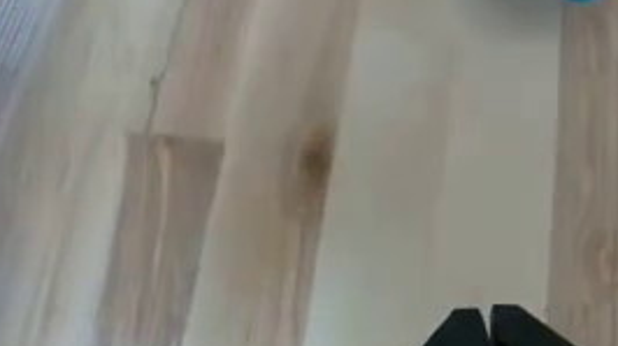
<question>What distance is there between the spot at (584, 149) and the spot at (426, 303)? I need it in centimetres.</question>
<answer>9.0</answer>
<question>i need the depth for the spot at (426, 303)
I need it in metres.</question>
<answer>0.274</answer>
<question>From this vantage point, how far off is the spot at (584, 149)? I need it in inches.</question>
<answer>11.5</answer>
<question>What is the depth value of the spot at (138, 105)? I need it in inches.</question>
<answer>12.7</answer>
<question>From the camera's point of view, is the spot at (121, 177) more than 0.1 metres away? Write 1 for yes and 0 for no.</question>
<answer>1</answer>
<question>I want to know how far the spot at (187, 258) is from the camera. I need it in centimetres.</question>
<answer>29.3</answer>
